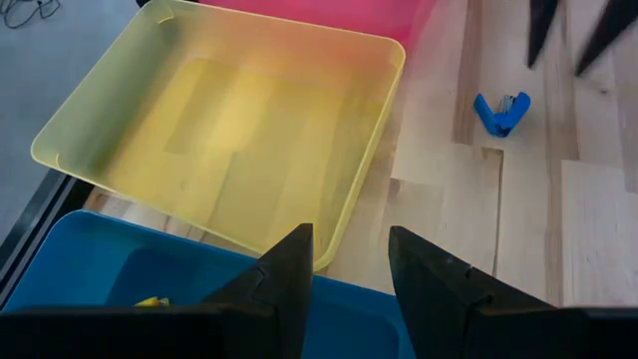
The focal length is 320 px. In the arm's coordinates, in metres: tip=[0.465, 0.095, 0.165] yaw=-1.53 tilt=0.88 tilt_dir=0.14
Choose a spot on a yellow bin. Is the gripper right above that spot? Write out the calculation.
Yellow bin: at (229, 130)
Spot straight below the gripper: (360, 299)
Error right in the picture ≈ -0.116 m
Error up in the picture ≈ 0.162 m
Picture right, in the arm's axes = (cos(yaw), sin(yaw)) = (cos(-1.53), sin(-1.53)) = (0.041, -0.999)
Picture up, in the arm's axes = (-sin(yaw), cos(yaw)) = (0.999, 0.041)
Move = error right × picture right + error up × picture up = -0.116 × (0.041, -0.999) + 0.162 × (0.999, 0.041) = (0.157, 0.123) m
New position = tip + move = (0.465, 0.095) + (0.157, 0.123) = (0.622, 0.218) m
Distance to move = √(0.157² + 0.123²) = 0.199 m
Lined up (within 0.02 m)? 0.199 ≥ 0.02, so no
